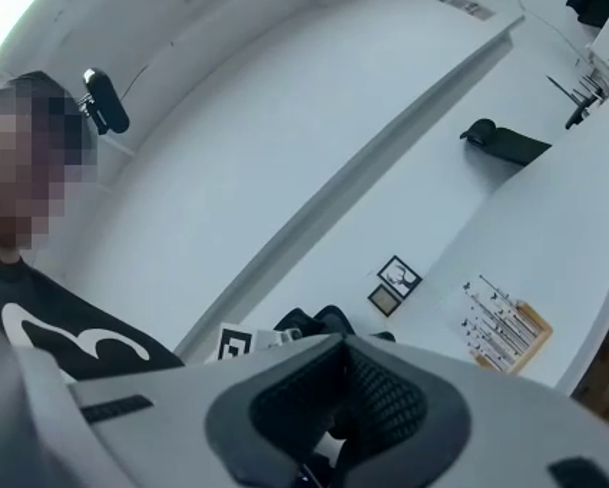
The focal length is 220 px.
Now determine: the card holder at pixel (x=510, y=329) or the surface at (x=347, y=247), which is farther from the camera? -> the surface at (x=347, y=247)
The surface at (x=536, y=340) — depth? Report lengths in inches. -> 5.8 inches
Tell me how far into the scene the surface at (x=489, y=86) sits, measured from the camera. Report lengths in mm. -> 940 millimetres
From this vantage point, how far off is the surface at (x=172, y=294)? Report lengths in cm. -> 129.7 centimetres
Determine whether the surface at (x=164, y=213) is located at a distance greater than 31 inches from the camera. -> yes
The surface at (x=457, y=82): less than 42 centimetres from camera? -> no
